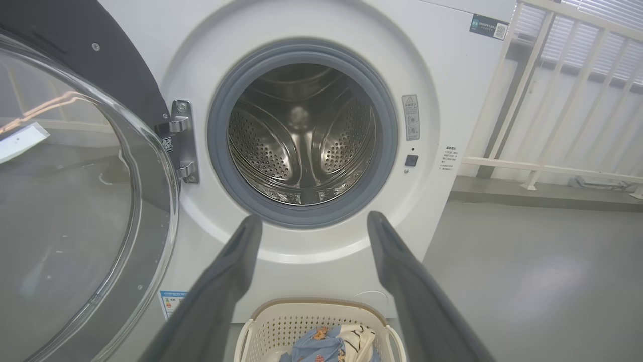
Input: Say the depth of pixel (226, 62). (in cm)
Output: The camera is 37.0 cm from pixel (226, 62).
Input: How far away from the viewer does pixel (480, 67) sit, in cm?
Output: 40.0 cm from the camera.
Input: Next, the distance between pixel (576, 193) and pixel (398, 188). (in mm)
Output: Straight line: 1892 mm.
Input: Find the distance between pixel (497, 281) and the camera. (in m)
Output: The camera is 0.898 m from pixel (497, 281).
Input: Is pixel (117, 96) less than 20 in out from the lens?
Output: Yes
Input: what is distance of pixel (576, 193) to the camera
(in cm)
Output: Estimated at 158.9 cm.
